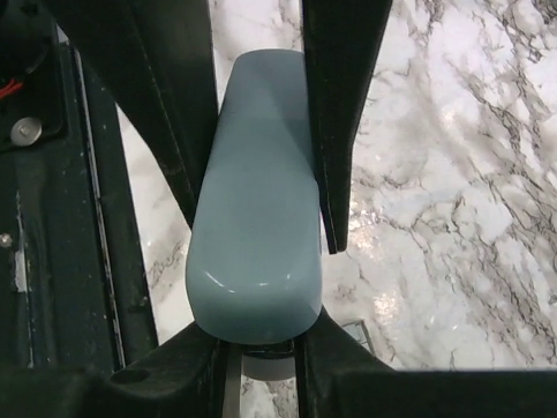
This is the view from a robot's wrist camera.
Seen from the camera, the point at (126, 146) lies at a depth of 40.0 cm.
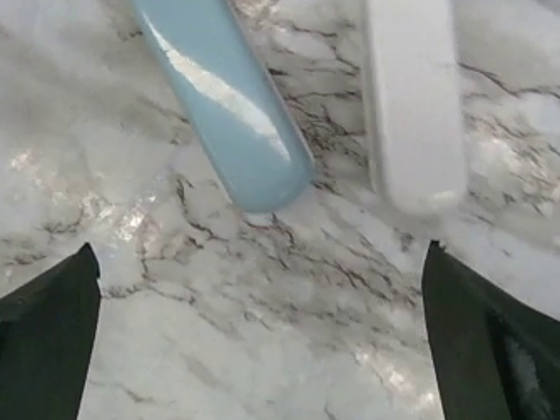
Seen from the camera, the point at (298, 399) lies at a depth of 27.6 cm.
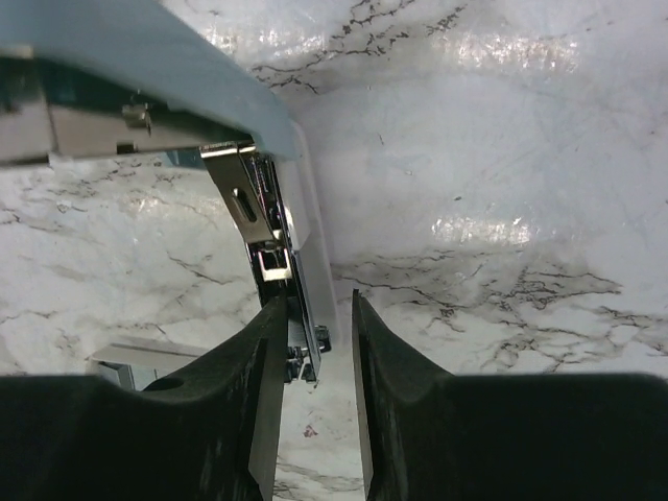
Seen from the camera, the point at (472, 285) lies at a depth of 16.6 cm.
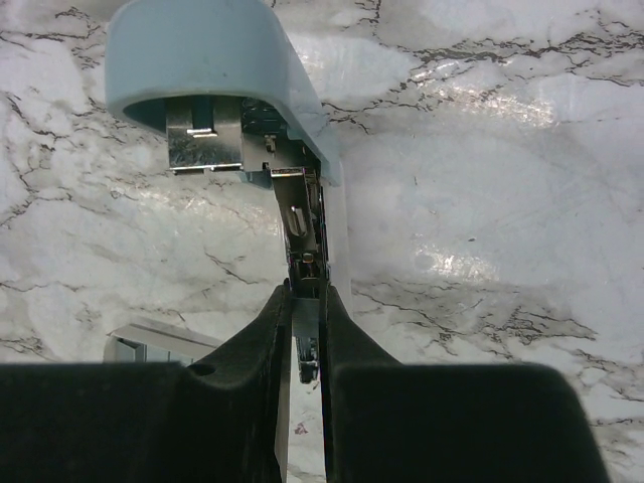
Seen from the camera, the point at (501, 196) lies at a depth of 16.5 cm.
